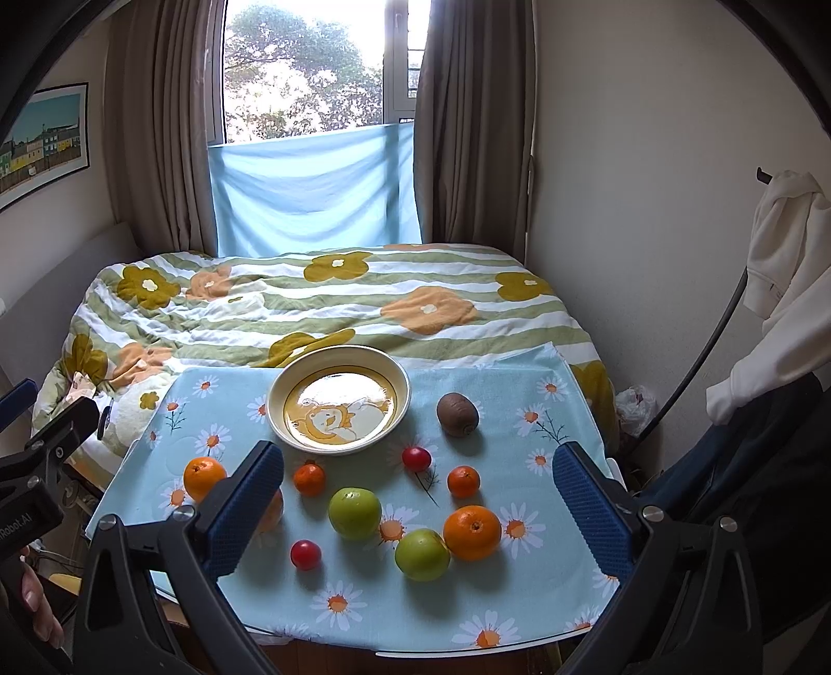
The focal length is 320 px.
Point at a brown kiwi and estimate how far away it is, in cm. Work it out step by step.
Pixel: (457, 413)
Edge pixels: (438, 421), (476, 408)
Span in the image = √((476 - 438)² + (421 - 408)²) = 40 px
Actual span ≈ 5.1 cm
Distance from the camera = focal length × actual span / span in the image = 320 × 5.1 / 40 = 40.8 cm
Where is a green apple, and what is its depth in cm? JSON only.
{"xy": [421, 554], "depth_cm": 23.9}
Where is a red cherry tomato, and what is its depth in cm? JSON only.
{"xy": [305, 554], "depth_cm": 25.2}
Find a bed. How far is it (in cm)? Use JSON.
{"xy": [311, 311], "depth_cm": 98.4}
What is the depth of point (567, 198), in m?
1.06
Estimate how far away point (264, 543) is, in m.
0.28
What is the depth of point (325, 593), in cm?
24.1
